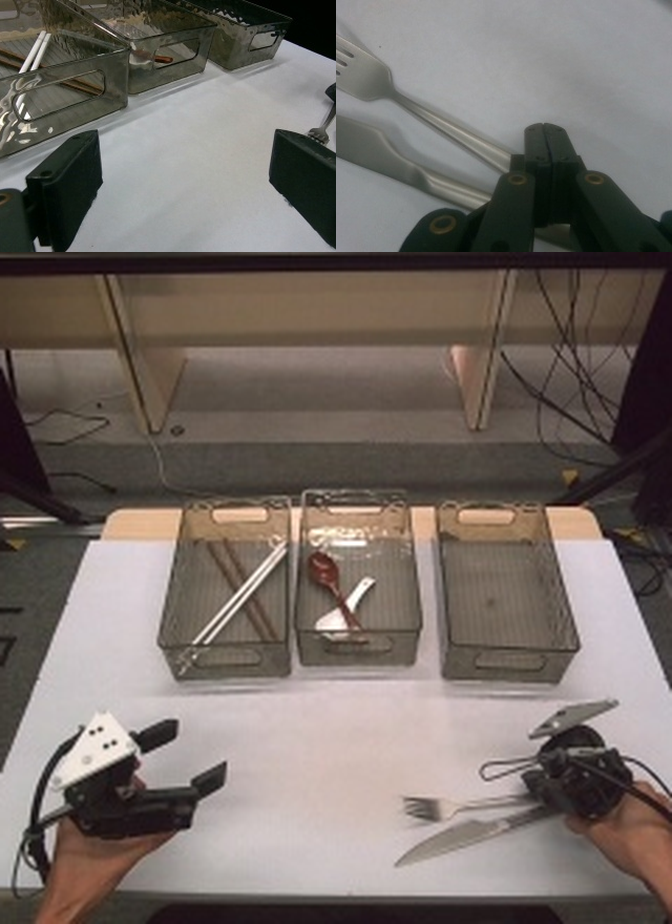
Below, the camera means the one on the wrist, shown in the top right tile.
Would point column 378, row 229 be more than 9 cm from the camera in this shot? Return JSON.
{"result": true}
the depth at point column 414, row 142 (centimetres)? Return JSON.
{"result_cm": 12.3}
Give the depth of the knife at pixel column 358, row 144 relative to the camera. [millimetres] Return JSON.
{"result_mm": 126}
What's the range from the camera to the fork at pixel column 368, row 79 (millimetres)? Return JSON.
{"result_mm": 130}
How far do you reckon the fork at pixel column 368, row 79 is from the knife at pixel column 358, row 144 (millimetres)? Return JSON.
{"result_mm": 36}
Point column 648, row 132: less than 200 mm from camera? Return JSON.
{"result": true}
